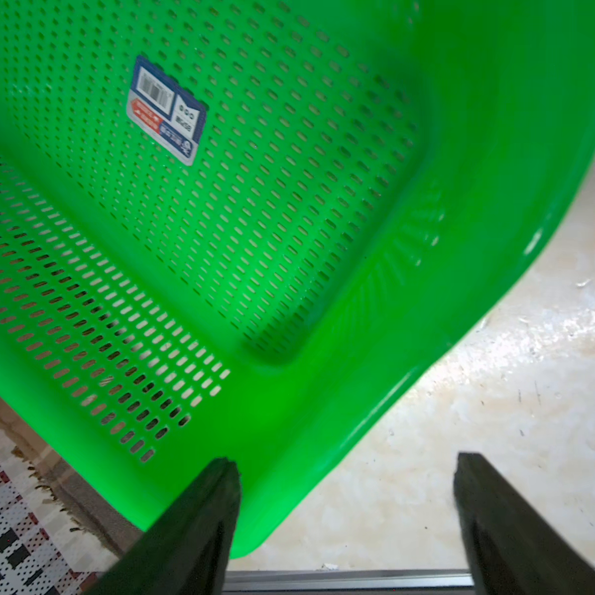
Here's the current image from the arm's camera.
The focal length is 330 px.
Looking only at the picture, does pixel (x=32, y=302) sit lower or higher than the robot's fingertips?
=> higher
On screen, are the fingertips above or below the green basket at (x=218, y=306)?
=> below
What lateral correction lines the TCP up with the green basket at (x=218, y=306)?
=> left by 80 mm
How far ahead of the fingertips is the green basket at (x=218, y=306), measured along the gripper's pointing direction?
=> 131 mm
